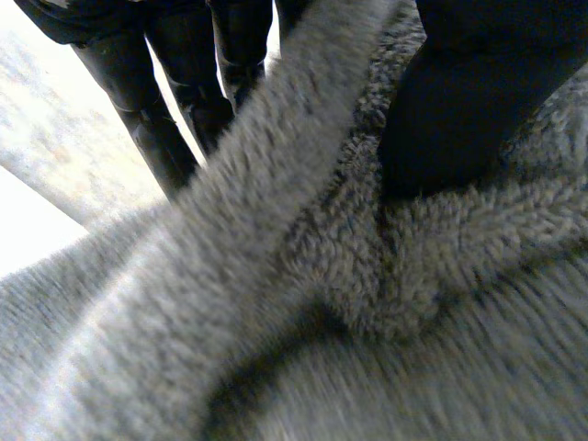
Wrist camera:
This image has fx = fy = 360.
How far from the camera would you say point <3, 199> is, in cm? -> 37.2
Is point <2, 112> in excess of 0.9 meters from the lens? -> Nope
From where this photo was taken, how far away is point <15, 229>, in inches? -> 13.9
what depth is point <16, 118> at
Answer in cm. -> 41.7
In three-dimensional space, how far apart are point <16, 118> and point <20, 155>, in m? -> 0.043
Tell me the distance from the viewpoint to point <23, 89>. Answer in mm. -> 414
